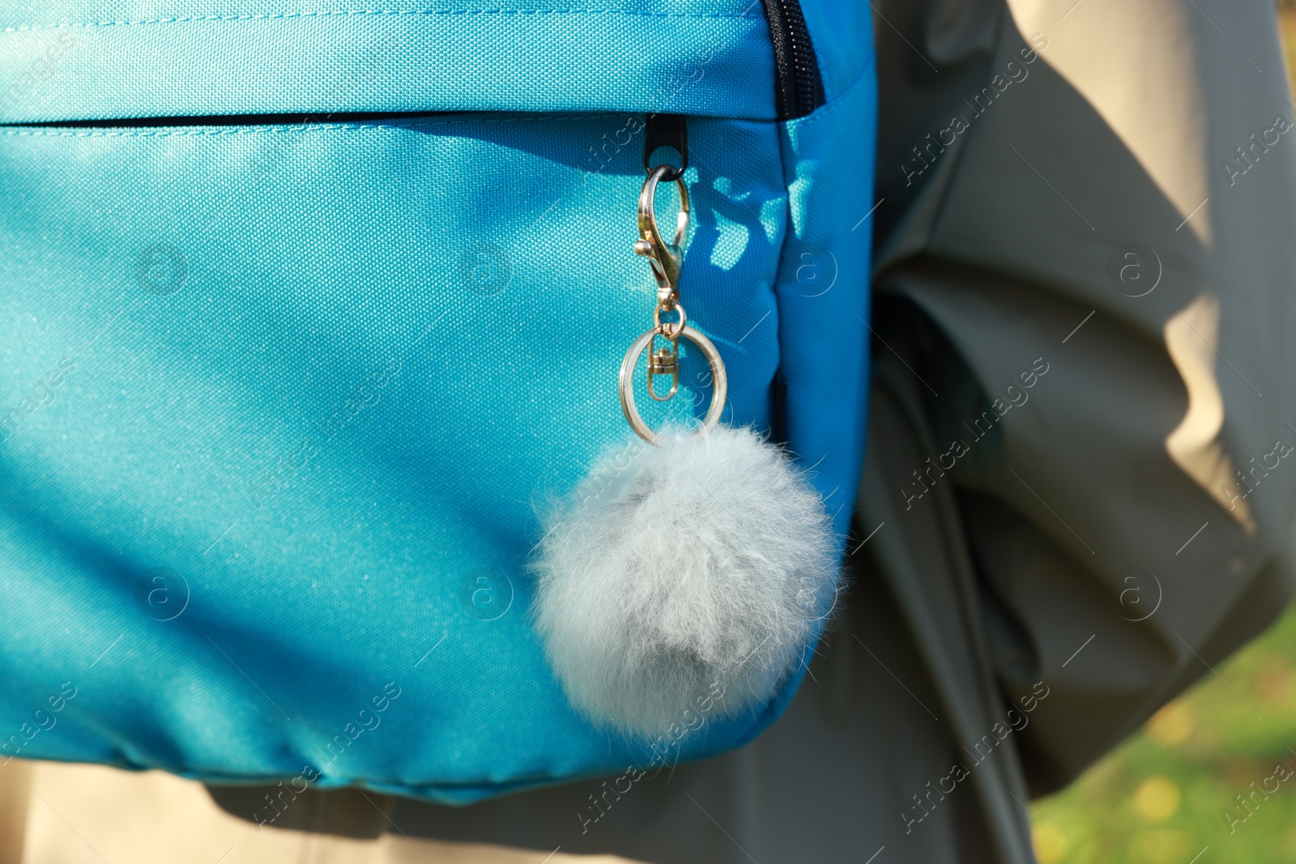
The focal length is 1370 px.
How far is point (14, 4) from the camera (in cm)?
38.7
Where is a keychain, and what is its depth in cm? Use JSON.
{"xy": [680, 546], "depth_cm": 34.7}
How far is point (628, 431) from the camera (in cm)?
39.0
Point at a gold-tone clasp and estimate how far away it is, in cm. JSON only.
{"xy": [654, 241], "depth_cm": 36.7}
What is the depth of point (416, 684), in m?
0.399
